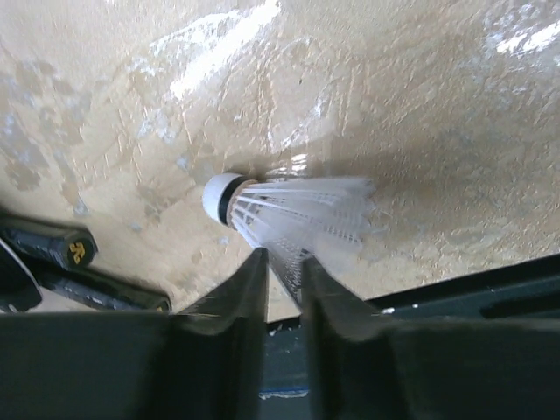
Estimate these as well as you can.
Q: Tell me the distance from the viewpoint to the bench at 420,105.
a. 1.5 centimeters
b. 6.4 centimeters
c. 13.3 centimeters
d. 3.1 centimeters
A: c
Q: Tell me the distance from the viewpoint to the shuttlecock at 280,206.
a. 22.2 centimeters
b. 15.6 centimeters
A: b
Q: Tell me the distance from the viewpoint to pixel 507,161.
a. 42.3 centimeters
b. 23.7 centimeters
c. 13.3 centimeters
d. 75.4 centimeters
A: c
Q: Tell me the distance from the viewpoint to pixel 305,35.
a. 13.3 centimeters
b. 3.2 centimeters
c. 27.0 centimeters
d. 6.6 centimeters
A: a
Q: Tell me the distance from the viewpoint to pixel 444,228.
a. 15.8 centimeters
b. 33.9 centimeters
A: a
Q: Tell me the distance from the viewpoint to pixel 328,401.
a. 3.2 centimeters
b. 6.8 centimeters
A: b
